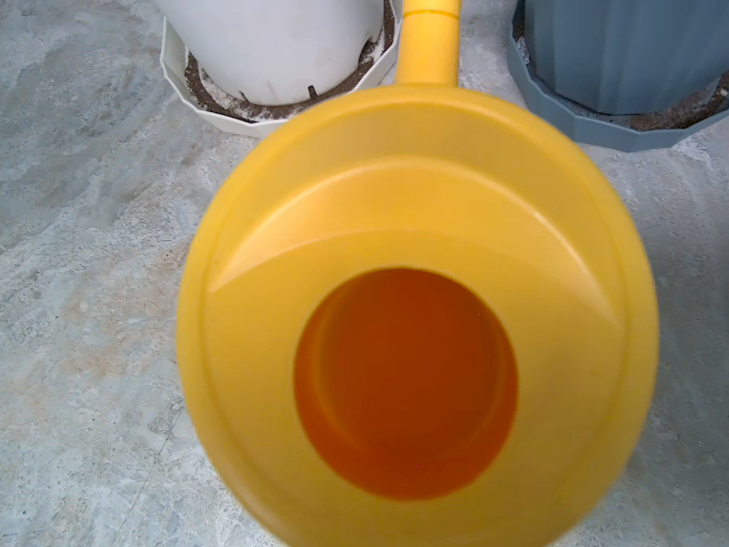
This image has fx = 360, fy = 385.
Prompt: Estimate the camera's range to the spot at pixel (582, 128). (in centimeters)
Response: 18.9cm

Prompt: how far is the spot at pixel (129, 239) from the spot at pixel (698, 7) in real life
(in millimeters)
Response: 283mm

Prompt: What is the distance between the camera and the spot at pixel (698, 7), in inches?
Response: 5.5in

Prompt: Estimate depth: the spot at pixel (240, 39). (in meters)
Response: 0.182m

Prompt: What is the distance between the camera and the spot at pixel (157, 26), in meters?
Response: 0.233m

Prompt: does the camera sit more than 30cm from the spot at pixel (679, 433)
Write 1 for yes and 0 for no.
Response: 0

